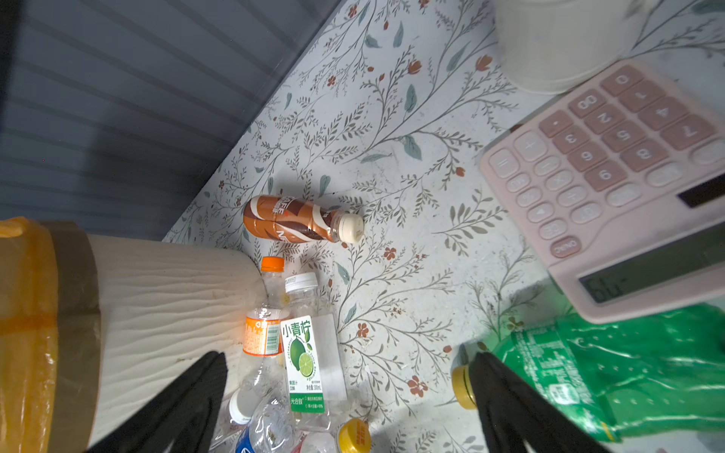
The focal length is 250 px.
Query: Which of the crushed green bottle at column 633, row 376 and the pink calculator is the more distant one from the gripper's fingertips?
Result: pink calculator
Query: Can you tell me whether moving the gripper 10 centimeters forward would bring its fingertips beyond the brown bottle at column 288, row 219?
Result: No.
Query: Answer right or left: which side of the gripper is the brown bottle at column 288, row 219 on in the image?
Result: left
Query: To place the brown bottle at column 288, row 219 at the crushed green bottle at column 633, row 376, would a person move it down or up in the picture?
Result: down
